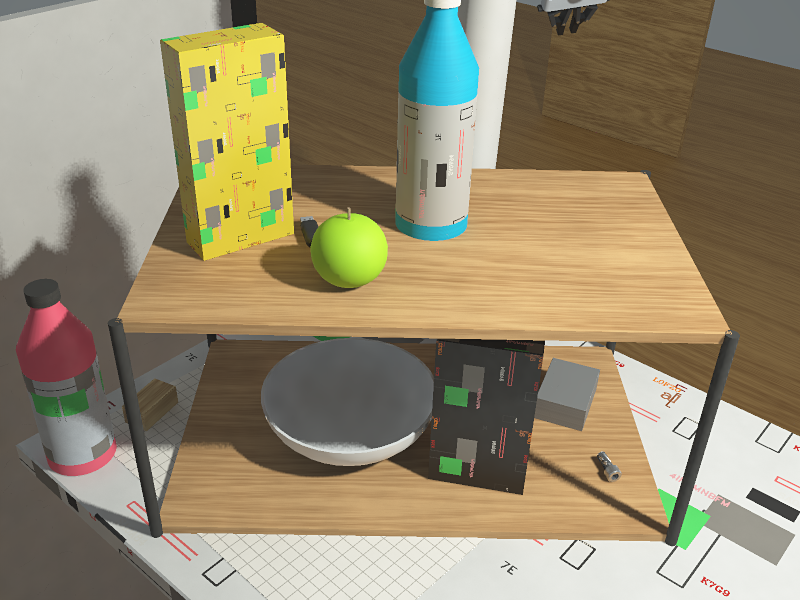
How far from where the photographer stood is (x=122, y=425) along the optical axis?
3.068 feet

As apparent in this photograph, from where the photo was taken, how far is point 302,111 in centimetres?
407.0

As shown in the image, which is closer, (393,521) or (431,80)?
(431,80)

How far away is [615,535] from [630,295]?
0.801ft

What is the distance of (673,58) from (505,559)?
3.190 metres

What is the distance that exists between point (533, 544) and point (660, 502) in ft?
0.455

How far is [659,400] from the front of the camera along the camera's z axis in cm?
99.2

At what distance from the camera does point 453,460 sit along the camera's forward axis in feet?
2.776

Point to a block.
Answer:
(154, 402)

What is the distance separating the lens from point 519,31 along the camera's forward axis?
5188 mm

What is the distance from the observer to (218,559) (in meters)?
0.792

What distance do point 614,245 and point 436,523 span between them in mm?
310

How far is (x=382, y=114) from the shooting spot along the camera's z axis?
4063mm

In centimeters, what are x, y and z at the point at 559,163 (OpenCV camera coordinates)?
(67.7, -57.9, 366.1)

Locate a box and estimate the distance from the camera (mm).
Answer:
[484, 411], 804 mm

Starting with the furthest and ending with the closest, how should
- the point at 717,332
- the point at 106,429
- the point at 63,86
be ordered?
the point at 63,86 → the point at 106,429 → the point at 717,332

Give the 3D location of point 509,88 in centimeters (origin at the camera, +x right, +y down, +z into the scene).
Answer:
(55.7, -107.5, 438.7)

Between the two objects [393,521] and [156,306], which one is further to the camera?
[393,521]

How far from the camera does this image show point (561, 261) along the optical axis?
77.0 centimetres
